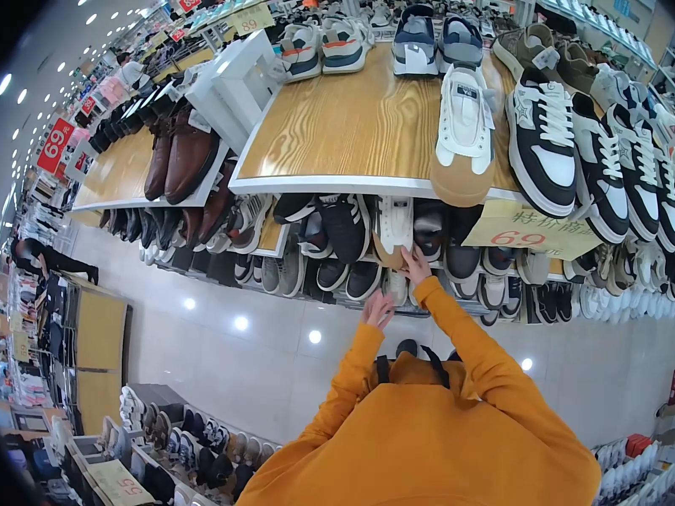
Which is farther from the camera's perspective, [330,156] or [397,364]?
[397,364]

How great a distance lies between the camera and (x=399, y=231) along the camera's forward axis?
579mm

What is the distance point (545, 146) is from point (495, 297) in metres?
0.589

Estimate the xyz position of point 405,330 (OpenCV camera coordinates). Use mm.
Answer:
(363, 413, 1311)

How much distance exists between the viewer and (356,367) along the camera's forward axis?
1.553ft

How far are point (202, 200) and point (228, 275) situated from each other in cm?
97.3

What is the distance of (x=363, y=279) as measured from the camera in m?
0.924

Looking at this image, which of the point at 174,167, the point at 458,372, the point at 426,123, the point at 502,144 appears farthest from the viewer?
the point at 458,372

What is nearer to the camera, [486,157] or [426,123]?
[486,157]

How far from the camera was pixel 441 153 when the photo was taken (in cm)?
29.5

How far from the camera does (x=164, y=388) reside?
1417 mm

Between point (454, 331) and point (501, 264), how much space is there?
0.234 metres

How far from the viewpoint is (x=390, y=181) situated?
360mm

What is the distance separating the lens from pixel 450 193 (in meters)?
0.297

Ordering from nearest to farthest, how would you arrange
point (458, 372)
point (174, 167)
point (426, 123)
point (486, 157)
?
point (486, 157) → point (426, 123) → point (174, 167) → point (458, 372)

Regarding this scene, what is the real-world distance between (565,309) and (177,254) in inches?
70.52

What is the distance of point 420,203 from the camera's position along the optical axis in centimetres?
60.4

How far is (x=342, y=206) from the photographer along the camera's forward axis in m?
0.579

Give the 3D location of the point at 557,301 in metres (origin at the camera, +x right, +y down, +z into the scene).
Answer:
(0.900, 0.189, 0.764)

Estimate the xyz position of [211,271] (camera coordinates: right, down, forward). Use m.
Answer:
(-0.686, 0.093, 1.286)

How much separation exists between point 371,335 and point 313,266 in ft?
1.921

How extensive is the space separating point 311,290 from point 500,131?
3.012ft
